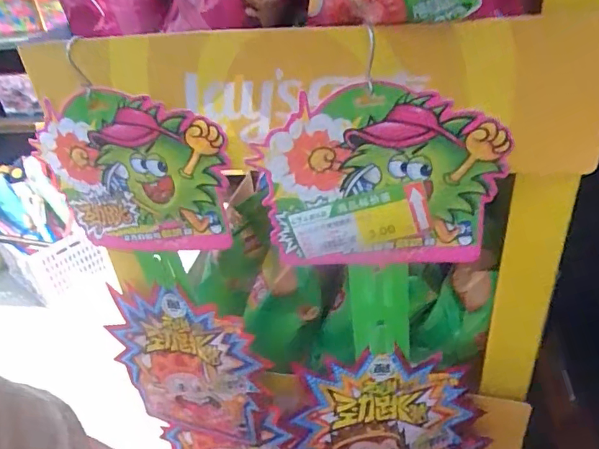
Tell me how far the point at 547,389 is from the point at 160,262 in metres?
0.425

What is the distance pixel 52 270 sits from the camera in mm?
1925

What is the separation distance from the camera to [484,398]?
1.322 feet

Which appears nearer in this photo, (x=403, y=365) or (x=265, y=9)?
(x=265, y=9)

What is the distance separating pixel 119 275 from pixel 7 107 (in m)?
1.996

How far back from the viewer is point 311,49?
272 millimetres

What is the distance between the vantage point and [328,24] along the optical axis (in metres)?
0.266

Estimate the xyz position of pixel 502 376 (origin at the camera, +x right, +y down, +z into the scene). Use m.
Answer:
(0.162, 0.121, 0.398)

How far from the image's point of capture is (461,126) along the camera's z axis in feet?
0.929

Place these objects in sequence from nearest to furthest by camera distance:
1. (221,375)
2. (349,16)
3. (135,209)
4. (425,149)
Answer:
1. (349,16)
2. (425,149)
3. (135,209)
4. (221,375)

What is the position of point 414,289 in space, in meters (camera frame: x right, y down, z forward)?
(0.088, 0.050, 0.383)

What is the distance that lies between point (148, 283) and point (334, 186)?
182 mm

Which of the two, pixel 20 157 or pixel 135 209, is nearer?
pixel 135 209

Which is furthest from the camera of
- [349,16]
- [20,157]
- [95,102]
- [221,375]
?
[20,157]

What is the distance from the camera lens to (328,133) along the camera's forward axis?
29.4 cm

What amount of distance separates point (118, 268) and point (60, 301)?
1853 mm

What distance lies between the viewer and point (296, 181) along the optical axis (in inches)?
12.32

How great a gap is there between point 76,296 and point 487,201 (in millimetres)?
2055

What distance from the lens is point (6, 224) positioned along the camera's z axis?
6.358ft

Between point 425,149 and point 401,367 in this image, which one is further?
point 401,367

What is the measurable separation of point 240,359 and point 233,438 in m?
0.102

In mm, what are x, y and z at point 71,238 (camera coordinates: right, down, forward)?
(-876, 54, 1921)

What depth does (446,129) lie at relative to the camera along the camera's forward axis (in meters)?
0.286
